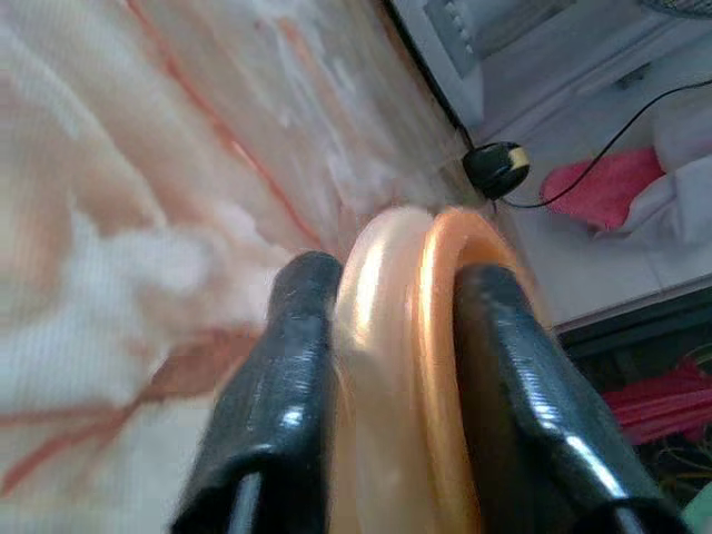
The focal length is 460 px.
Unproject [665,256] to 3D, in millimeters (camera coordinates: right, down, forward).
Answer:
(464, -13, 678)

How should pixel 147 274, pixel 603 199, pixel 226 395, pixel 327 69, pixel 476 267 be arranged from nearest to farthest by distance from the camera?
1. pixel 226 395
2. pixel 476 267
3. pixel 147 274
4. pixel 327 69
5. pixel 603 199

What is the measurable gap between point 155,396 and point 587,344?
2.711 feet

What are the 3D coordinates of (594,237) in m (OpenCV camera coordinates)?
(0.384, -0.045, 0.733)

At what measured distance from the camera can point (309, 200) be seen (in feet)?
0.674

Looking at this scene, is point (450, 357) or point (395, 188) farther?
point (395, 188)

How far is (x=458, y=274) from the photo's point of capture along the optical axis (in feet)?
0.329

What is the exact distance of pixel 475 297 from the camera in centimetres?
8.7

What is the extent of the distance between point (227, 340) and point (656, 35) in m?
0.790

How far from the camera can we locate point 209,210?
0.147 m

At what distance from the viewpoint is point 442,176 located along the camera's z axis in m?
0.423

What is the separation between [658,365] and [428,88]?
0.590 metres

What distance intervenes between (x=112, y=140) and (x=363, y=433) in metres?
0.106

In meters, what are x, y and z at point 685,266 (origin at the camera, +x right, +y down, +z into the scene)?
(0.484, 0.002, 0.664)

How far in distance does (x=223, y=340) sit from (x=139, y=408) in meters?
0.032

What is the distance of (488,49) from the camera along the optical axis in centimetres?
81.3

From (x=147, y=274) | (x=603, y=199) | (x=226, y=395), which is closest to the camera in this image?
(x=226, y=395)

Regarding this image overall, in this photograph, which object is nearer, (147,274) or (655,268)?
(147,274)

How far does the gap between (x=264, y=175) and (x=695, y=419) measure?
83.5 centimetres

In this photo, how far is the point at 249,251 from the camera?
15.7cm

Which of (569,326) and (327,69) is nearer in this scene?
(327,69)

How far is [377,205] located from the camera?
26.8 cm

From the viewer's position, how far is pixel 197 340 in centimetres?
12.3
